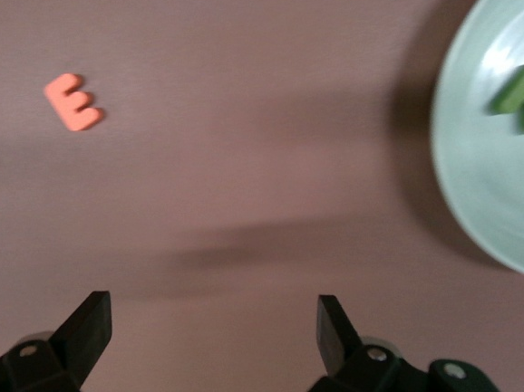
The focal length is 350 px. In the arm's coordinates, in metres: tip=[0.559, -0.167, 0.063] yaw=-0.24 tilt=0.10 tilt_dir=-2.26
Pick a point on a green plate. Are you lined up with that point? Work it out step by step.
Green plate: pixel (476, 145)
Spot straight below the gripper: (225, 253)
Offset right in the image ≈ 0.150 m
Offset up in the image ≈ 0.070 m
Image right, in the arm's axes = (cos(yaw), sin(yaw)) = (cos(-0.24), sin(-0.24)) = (0.971, -0.238)
Image up, in the arm's axes = (-sin(yaw), cos(yaw)) = (0.238, 0.971)
Move = offset right * image right + offset up * image up = 0.150 * (0.971, -0.238) + 0.070 * (0.238, 0.971) = (0.162, 0.032) m
Target = tip + move = (0.559, -0.167) + (0.162, 0.032) = (0.721, -0.135) m
Distance to move = sqrt(0.162^2 + 0.032^2) = 0.165 m
Lined up (within 0.02 m)? 0.165 >= 0.02, so no
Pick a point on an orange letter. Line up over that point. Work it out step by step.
Orange letter: pixel (69, 104)
Spot straight below the gripper: (225, 253)
Offset right in the image ≈ -0.091 m
Offset up in the image ≈ 0.099 m
Image right, in the arm's axes = (cos(yaw), sin(yaw)) = (cos(-0.24), sin(-0.24)) = (0.971, -0.238)
Image up, in the arm's axes = (-sin(yaw), cos(yaw)) = (0.238, 0.971)
Move = offset right * image right + offset up * image up = -0.091 * (0.971, -0.238) + 0.099 * (0.238, 0.971) = (-0.065, 0.118) m
Target = tip + move = (0.559, -0.167) + (-0.065, 0.118) = (0.494, -0.049) m
Distance to move = sqrt((-0.065)^2 + 0.118^2) = 0.135 m
Lined up already (within 0.02 m)? 0.135 >= 0.02, so no
